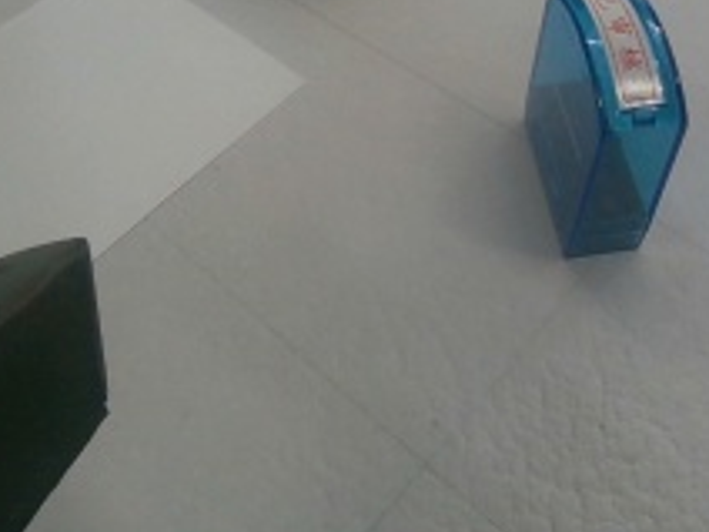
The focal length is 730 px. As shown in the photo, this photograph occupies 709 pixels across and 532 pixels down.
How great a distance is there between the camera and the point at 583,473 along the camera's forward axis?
0.553 ft

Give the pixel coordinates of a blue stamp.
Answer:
(610, 118)

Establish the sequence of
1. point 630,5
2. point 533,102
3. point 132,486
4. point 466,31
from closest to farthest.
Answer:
point 630,5 → point 132,486 → point 533,102 → point 466,31

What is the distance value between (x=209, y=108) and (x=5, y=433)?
174 mm

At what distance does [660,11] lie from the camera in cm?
23.2

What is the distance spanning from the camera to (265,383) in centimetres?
18.8

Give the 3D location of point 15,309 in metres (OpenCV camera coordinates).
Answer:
(-0.033, 0.004, 0.074)

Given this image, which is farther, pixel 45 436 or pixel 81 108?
pixel 81 108

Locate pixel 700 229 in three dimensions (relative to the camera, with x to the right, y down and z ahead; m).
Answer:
(0.095, -0.010, 0.194)

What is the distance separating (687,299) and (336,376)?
3.66 inches

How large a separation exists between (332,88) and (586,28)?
0.310ft

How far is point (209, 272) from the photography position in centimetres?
20.5

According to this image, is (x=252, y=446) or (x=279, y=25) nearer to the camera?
(x=252, y=446)

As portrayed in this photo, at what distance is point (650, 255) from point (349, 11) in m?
0.130

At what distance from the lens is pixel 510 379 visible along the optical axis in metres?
0.181

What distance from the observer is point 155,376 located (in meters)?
0.192

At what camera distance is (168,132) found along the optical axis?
0.754 ft

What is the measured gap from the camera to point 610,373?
7.02 inches
